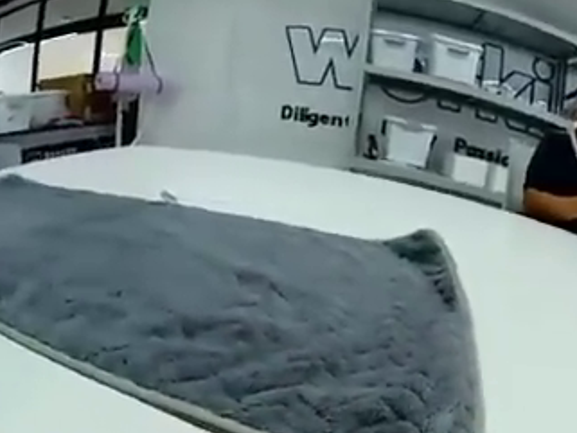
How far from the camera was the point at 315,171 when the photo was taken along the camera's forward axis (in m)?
1.018

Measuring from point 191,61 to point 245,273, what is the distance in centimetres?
277.9

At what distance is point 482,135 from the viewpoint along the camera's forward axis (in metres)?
2.511

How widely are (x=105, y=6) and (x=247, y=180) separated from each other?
12.277ft

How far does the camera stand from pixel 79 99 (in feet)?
8.147

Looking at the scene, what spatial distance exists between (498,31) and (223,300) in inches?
108.99

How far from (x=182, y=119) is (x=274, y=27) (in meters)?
1.002

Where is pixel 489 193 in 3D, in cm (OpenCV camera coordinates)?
(118.4, -17.2, 201.6)

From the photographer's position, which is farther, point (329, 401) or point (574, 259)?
point (574, 259)

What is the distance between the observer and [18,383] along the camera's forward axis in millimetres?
150

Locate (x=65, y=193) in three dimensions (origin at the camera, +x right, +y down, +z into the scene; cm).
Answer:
(-33.8, -4.6, 51.0)

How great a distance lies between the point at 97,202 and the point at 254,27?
258.4 cm

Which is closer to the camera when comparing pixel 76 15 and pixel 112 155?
pixel 112 155

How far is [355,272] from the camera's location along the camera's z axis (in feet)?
1.170

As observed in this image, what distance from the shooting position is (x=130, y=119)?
107.09 inches

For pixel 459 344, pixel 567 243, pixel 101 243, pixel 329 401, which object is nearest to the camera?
pixel 329 401

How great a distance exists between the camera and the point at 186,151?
1.150m

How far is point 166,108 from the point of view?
2784 millimetres

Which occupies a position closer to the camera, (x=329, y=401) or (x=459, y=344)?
(x=329, y=401)

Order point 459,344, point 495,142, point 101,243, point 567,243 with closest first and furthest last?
point 459,344 < point 101,243 < point 567,243 < point 495,142

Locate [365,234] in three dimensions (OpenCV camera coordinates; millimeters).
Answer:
(102, 22, 495)

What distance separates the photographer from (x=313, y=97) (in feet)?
8.950

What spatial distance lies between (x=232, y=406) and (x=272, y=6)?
9.686ft
